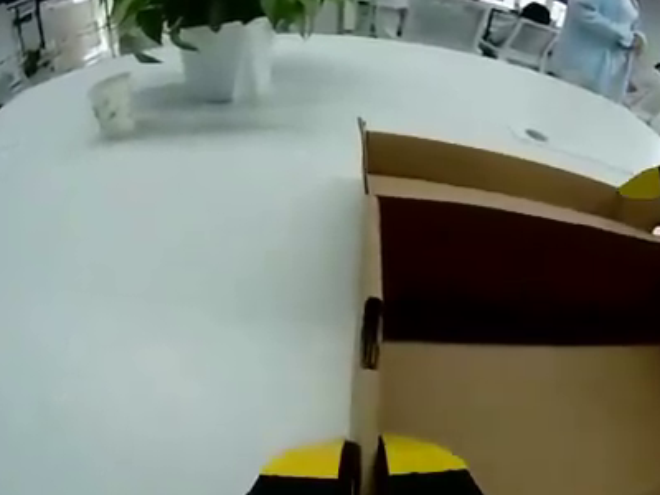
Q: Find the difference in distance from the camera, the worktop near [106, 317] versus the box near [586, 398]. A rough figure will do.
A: About 51 mm
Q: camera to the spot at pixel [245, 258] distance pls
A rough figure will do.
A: About 257 mm
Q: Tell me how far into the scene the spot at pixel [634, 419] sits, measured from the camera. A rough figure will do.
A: About 148 mm
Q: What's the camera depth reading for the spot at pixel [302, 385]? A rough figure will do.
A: About 188 mm
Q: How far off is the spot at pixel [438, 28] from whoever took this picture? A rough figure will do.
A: About 1735 mm
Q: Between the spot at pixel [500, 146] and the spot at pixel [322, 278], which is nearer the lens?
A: The spot at pixel [322, 278]
